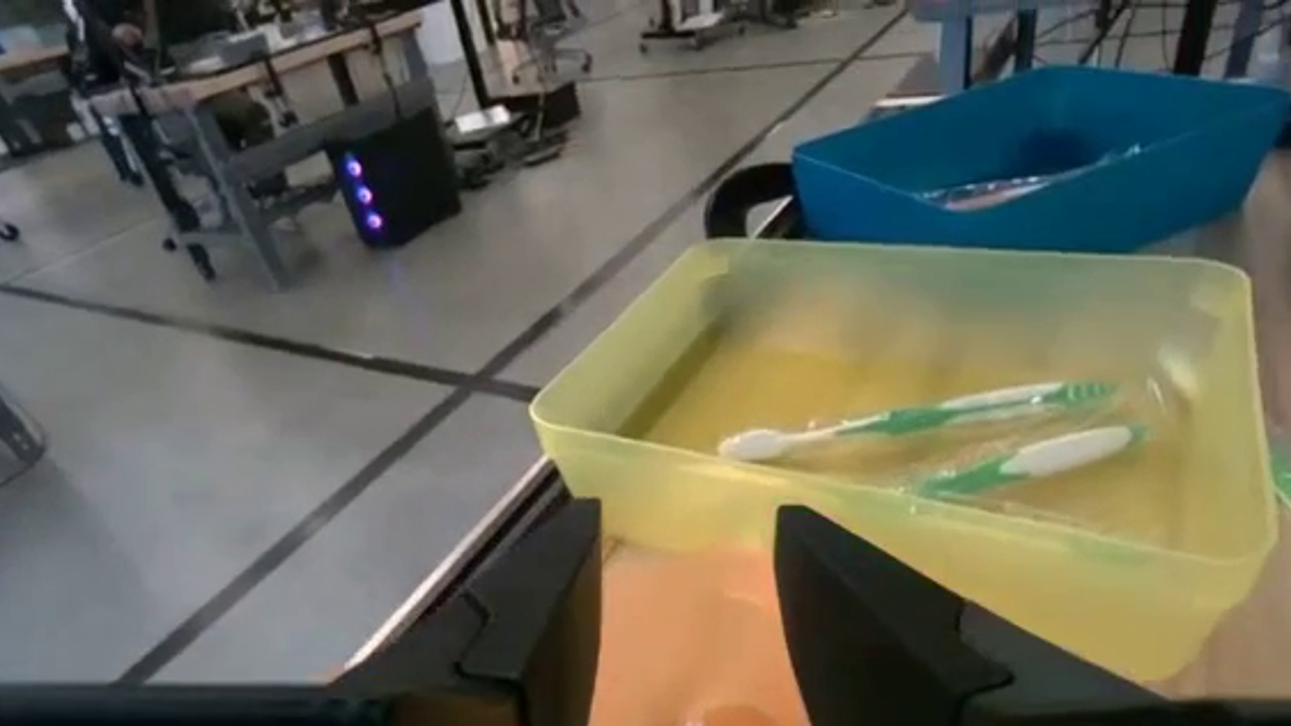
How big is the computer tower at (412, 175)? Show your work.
Physical span ≈ 54.8 cm
Opposite edges: (344, 202), (454, 160)
Span in pixels = √((454 − 344)² + (202 − 160)²) = 118 px
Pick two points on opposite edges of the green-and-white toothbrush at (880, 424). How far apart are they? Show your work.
Physical span ≈ 18.7 cm
Opposite edges: (720, 451), (1114, 386)
Span in pixels = √((1114 − 720)² + (451 − 386)²) = 399 px
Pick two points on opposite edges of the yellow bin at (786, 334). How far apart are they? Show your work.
Physical span ≈ 24.5 cm
Opposite edges: (541, 441), (1269, 473)
Span in pixels = √((1269 − 541)² + (473 − 441)²) = 729 px
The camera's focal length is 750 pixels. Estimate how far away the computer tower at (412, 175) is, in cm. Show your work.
Distance from the camera = focal length × physical span ÷ span in pixels = 750 × 54.8 ÷ 118 = 348.3 cm
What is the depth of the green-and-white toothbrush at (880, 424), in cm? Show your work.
Distance from the camera = focal length × physical span ÷ span in pixels = 750 × 18.7 ÷ 399 = 35.2 cm
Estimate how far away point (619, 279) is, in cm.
264.1
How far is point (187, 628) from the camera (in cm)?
160.5
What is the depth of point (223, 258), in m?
3.633
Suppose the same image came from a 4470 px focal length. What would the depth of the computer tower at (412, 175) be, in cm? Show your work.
Distance from the camera = focal length × physical span ÷ span in pixels = 4470 × 54.8 ÷ 118 = 2075.9 cm
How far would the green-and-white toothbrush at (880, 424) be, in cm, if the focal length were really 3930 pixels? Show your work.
Distance from the camera = focal length × physical span ÷ span in pixels = 3930 × 18.7 ÷ 399 = 184.2 cm
